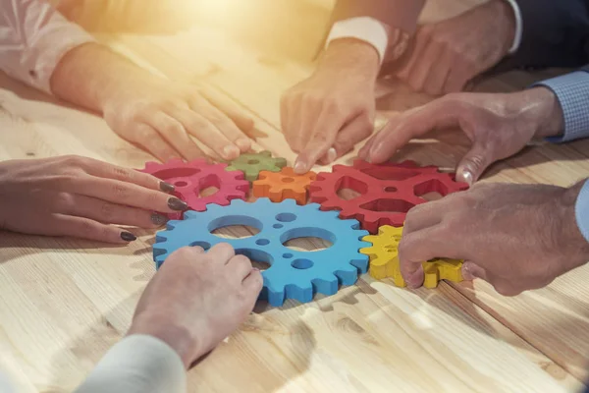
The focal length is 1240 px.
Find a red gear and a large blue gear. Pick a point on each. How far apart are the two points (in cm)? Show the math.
Red gear: pixel (380, 190), depth ~ 137.1 cm
Large blue gear: pixel (273, 249), depth ~ 126.1 cm
Difference in the image plane ~ 13.1 cm
Depth difference = 137.1 - 126.1 = 11.0 cm
Total distance = sqrt(difference in the image plane**2 + depth difference**2) = sqrt(13.1**2 + 11.0**2) = 17.1 cm
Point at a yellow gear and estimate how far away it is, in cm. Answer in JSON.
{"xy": [391, 260], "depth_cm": 123.5}
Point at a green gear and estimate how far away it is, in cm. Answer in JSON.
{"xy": [256, 164], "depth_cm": 142.9}
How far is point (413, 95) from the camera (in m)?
1.63
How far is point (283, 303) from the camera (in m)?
1.21
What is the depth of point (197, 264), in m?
1.17
